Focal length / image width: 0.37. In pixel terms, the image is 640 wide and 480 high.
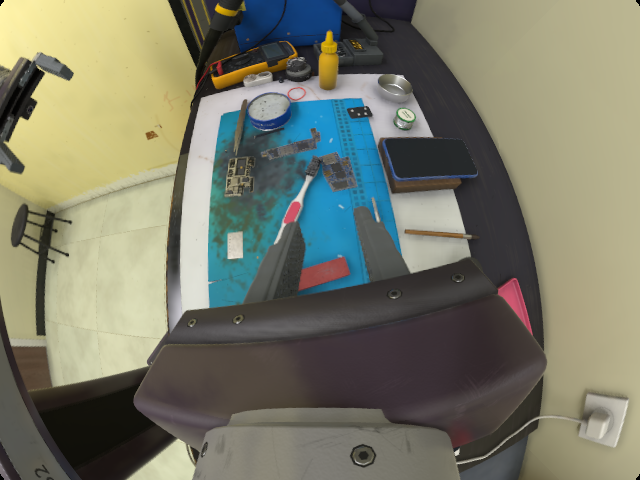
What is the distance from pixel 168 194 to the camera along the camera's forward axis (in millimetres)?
1155

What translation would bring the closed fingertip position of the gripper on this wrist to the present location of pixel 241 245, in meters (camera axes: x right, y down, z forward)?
(-0.107, 0.016, 0.107)

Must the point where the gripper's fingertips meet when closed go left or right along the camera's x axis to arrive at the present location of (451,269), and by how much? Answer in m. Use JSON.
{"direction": "right", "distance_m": 0.035}

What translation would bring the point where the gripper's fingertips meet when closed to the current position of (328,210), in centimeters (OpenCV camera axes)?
(0.4, -2.9, 12.1)

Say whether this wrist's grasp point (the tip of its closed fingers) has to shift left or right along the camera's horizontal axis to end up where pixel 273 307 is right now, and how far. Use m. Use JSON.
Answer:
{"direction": "left", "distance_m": 0.022}

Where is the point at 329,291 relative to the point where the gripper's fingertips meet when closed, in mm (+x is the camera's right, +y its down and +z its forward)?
(-4, 26, -109)

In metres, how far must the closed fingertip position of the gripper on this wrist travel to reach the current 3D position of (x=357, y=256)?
0.116

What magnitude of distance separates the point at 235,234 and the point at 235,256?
29 millimetres

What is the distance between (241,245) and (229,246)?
1.7 cm

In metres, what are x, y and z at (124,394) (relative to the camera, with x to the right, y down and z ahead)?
(-0.515, 0.407, 0.383)

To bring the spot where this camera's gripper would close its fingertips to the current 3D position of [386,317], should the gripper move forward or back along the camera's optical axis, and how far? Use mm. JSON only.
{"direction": "back", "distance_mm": 126}

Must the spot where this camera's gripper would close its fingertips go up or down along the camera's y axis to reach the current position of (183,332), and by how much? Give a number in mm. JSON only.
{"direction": "down", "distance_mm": 42}

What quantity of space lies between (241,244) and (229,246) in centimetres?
1.7

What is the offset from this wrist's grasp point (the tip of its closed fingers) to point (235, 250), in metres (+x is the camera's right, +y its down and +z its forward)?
(-0.114, 0.022, 0.105)

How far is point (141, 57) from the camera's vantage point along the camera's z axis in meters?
0.468

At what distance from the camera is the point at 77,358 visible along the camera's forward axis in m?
0.857

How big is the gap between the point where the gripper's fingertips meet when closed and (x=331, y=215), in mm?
122

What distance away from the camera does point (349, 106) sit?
359mm

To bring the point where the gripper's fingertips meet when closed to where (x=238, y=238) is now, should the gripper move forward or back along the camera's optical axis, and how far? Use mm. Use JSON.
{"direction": "forward", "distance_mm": 109}

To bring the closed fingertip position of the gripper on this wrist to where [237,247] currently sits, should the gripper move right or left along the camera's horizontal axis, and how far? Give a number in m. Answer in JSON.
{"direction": "left", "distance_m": 0.112}
